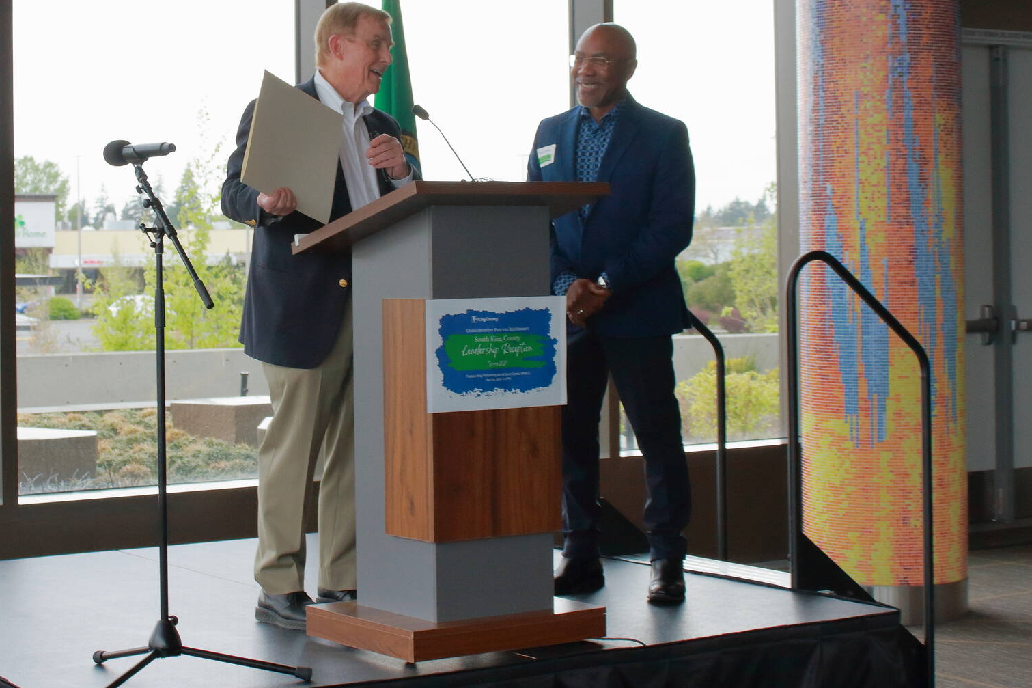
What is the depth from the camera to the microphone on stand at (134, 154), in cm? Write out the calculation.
Opposite edges: (104, 148), (174, 152)
Actual size across the view ≈ 15.5 cm
Size in the image = √((174 - 104)² + (152 - 148)²) = 70 px
Focal length ≈ 1310 px
Distance from the camera = focal length · actual size / size in the image = 1310 · 15.5 / 70 = 290.1 cm
